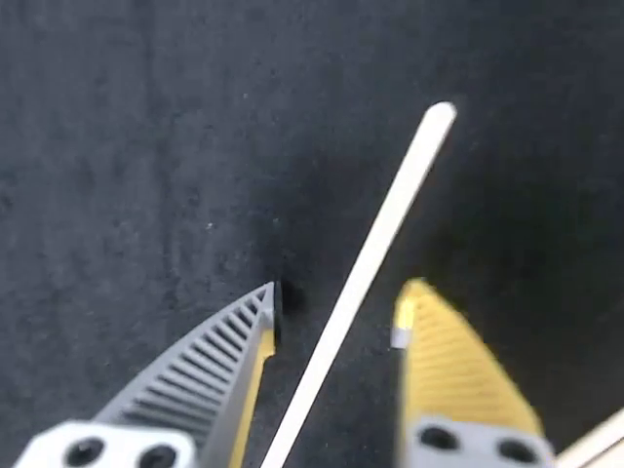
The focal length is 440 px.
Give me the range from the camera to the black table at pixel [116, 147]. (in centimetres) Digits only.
10.9

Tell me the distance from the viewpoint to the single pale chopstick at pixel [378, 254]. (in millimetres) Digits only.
116

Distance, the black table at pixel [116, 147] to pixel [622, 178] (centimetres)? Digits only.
12.3

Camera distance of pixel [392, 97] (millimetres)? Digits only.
103

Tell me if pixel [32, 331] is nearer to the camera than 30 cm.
Yes

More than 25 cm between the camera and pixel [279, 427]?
No

